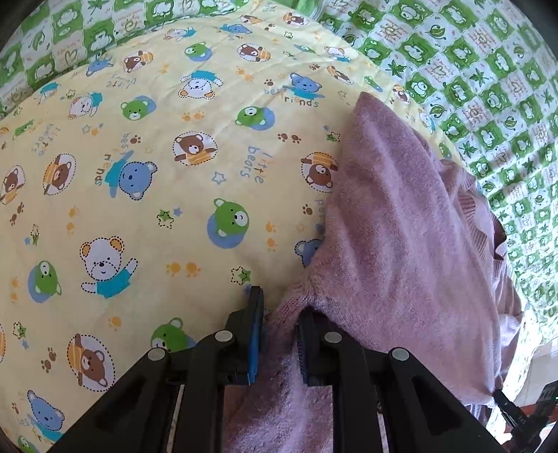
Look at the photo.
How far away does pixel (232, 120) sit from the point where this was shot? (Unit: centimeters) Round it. 15cm.
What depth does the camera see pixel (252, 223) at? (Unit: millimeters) 135mm.
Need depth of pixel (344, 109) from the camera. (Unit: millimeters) 183mm.
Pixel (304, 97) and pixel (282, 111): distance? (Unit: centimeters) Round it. 3cm.
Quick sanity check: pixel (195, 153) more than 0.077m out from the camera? Yes.
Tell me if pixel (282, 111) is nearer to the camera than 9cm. No.
